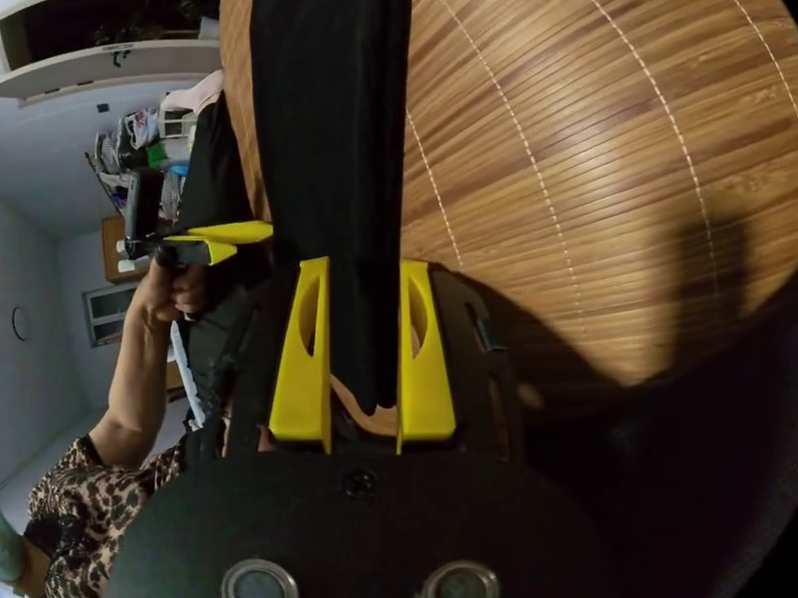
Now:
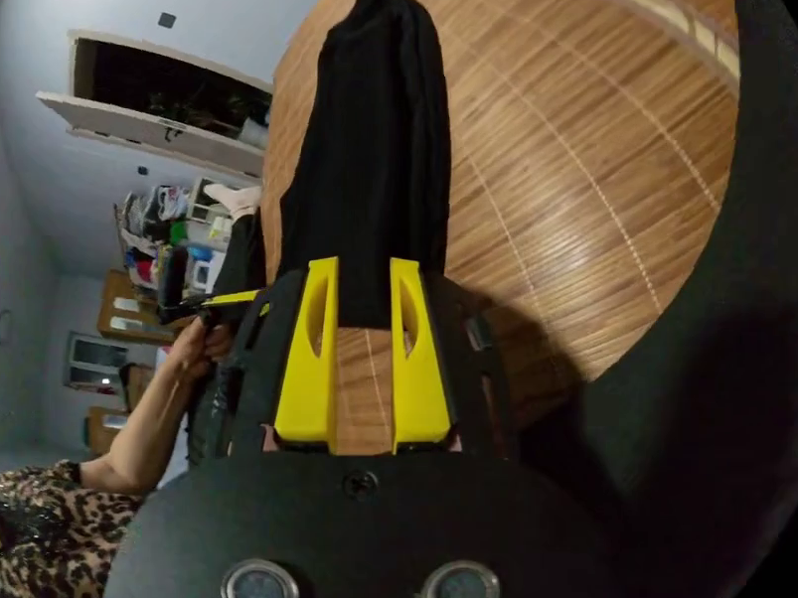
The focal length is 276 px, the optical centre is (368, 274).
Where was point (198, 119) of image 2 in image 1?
[148, 35]
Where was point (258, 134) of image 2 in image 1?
[216, 29]
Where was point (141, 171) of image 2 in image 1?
[102, 108]
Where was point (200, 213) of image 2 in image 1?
[173, 128]
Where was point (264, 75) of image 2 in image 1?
out of view
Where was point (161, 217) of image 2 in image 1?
[134, 146]
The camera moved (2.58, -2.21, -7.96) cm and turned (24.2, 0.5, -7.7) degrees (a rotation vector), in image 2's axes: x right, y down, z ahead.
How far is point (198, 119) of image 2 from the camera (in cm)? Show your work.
In image 1: (148, 35)
Lens distortion: too large to triangulate
Depth by eye ≈ 267.3 cm
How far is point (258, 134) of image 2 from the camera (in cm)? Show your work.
In image 1: (216, 29)
Lens distortion: too large to triangulate
Depth by eye ≈ 307.1 cm
